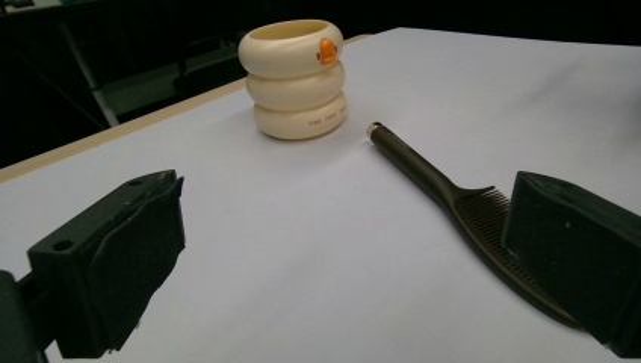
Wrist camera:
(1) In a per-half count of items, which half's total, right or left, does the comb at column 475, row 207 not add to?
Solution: Left
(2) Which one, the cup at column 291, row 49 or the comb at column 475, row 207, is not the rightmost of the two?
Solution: The cup
